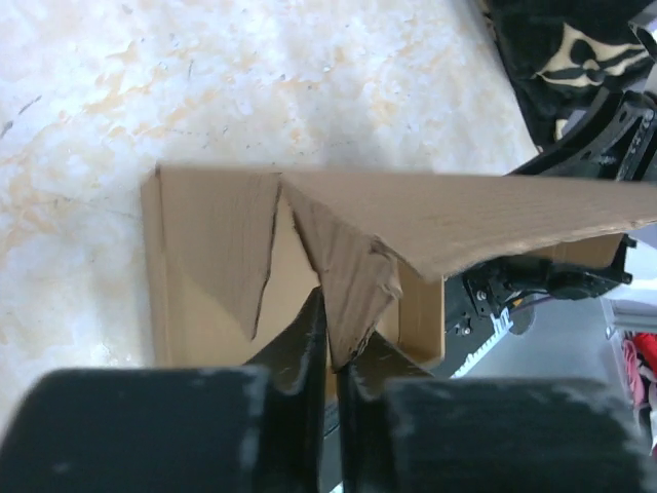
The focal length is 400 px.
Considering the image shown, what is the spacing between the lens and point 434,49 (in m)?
0.522

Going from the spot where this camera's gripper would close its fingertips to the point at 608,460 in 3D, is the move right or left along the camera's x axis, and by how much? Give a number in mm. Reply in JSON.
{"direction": "right", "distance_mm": 20}

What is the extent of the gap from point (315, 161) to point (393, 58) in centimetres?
18.0

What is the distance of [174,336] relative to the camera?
1.041 ft

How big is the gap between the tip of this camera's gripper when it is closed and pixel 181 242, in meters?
0.181

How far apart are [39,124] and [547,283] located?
548 millimetres

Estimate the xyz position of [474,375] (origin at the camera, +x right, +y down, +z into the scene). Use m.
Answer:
(0.188, 0.171, 0.533)

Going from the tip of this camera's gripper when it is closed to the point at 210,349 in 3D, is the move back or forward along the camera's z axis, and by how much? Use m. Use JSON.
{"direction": "forward", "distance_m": 0.184}

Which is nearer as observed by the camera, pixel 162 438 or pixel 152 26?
pixel 162 438

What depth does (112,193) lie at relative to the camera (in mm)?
301

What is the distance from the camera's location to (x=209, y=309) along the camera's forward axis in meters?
0.331

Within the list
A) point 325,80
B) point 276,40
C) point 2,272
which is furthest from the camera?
point 325,80

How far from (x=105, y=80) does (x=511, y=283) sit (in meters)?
0.528

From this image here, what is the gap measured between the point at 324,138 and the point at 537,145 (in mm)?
430

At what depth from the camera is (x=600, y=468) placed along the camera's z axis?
29mm

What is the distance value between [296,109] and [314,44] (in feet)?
0.252

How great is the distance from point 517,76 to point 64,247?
2.054ft

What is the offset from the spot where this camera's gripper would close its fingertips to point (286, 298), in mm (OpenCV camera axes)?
(-44, 28, 220)

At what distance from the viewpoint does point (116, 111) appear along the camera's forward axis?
304 mm

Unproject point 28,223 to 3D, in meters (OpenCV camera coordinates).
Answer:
(-0.209, -0.016, 0.271)

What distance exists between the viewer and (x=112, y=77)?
0.304 metres

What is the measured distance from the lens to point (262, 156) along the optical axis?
1.225 feet

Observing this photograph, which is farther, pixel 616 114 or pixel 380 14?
pixel 380 14

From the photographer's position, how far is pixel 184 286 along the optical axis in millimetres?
320

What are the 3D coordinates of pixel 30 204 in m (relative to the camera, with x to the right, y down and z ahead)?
(-0.208, -0.029, 0.271)

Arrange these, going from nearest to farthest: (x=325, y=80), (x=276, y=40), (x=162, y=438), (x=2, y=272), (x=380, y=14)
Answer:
(x=162, y=438)
(x=2, y=272)
(x=276, y=40)
(x=325, y=80)
(x=380, y=14)

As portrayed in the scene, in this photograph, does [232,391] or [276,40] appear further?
[276,40]
